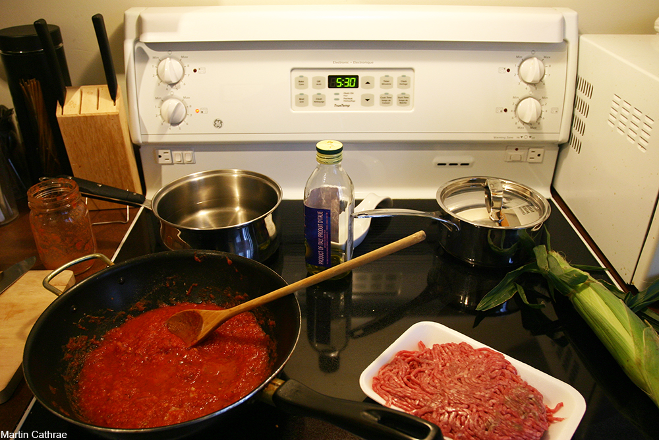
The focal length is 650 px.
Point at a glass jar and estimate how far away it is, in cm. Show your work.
Pixel: (60, 223)
Edge pixels: (48, 179), (75, 273)
Apparent size = sqrt((75 - 48)^2 + (273 - 179)^2) = 98 px
Physical size: about 14.1 cm
Distance from the camera = focal length * physical size / apparent size = 650 * 14.1 / 98 = 93.5 cm
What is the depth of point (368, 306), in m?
0.900
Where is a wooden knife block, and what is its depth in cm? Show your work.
Pixel: (98, 139)
Edge pixels: (80, 88), (122, 206)
Apparent size = sqrt((122 - 80)^2 + (206 - 88)^2) = 125 px
Physical size: about 20.1 cm
Distance from the camera = focal length * physical size / apparent size = 650 * 20.1 / 125 = 104.5 cm
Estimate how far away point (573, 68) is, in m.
1.035
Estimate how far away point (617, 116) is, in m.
0.947
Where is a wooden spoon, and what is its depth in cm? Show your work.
Pixel: (215, 318)
Edge pixels: (172, 332), (425, 235)
Apparent size = sqrt((425 - 172)^2 + (332 - 235)^2) = 271 px
Physical size: about 33.9 cm
Distance from the camera = focal length * physical size / apparent size = 650 * 33.9 / 271 = 81.3 cm
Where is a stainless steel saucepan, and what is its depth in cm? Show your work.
Pixel: (209, 211)
Edge pixels: (81, 191), (279, 221)
Apparent size = sqrt((279 - 81)^2 + (221 - 191)^2) = 200 px
Physical size: about 30.8 cm
Distance from the camera = focal length * physical size / apparent size = 650 * 30.8 / 200 = 100.1 cm
